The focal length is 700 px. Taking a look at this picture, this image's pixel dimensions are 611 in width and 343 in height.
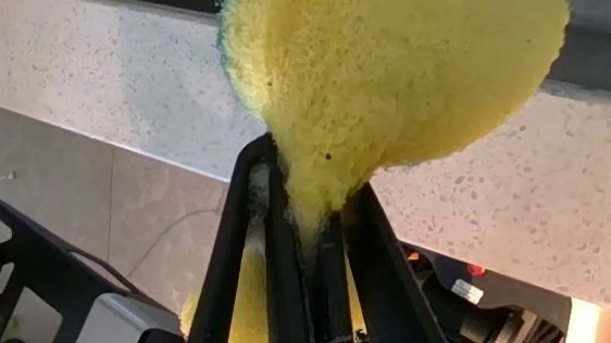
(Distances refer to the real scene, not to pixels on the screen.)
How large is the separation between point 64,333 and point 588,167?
1.371 feet

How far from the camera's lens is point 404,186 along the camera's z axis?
398mm

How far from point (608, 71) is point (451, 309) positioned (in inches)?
30.47

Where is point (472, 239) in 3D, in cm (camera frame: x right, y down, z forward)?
(8.8, 3.7, 38.6)

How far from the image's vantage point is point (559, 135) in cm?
35.3

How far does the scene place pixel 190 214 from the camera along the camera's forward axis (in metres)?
1.613

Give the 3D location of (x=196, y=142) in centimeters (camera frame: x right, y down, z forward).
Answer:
(-7.3, -1.9, 45.9)

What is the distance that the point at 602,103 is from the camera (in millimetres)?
342

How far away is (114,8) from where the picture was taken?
471 mm

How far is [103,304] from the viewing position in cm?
54.7

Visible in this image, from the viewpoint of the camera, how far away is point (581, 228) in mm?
358

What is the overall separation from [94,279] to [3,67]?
0.611 ft

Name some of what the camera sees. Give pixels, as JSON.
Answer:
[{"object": "sponge", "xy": [391, 1]}]

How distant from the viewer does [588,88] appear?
1.152ft
